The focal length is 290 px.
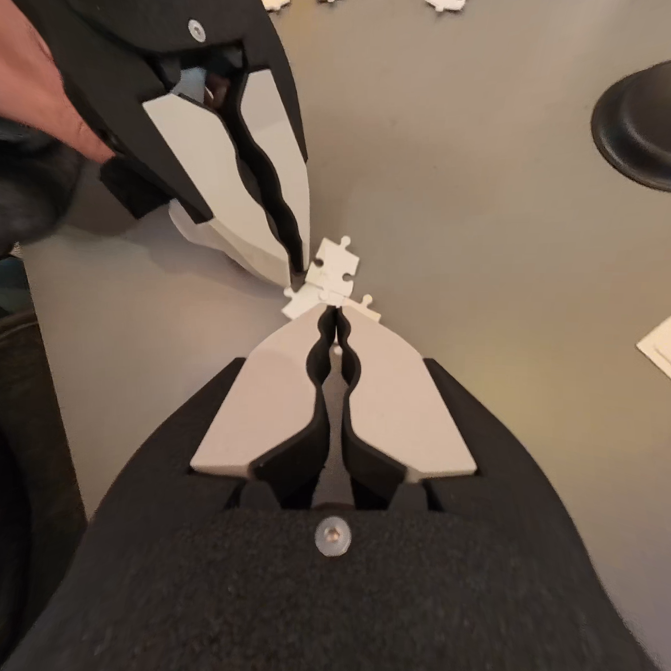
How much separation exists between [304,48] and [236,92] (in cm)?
15.5

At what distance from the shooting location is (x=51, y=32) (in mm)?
82

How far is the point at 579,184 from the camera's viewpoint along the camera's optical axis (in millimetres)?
174

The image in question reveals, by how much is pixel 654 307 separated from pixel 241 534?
0.216 m

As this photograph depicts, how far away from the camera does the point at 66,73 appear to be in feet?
0.282

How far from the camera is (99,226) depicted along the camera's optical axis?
208 millimetres

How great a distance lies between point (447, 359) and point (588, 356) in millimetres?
71

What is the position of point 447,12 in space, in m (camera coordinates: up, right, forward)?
(0.239, 0.082, 0.215)

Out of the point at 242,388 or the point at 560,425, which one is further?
the point at 560,425

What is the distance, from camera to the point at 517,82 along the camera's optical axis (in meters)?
0.195

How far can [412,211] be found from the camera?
0.183 m

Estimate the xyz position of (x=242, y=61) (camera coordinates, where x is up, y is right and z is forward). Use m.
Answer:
(0.118, -0.040, 0.125)

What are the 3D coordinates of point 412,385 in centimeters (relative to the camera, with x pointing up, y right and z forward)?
(-1.4, 2.2, 8.5)

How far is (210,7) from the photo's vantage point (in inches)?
4.21

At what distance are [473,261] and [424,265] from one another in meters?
0.028

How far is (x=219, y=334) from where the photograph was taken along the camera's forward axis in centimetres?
18.0

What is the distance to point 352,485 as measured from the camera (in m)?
0.152

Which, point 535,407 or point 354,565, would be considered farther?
point 535,407

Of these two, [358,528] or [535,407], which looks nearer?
[358,528]

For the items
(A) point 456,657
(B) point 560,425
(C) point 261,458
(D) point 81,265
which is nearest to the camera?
(A) point 456,657

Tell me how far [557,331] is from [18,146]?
34.6cm

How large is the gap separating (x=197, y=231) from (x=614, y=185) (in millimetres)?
238

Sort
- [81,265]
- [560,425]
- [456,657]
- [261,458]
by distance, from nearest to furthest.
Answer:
[456,657], [261,458], [560,425], [81,265]
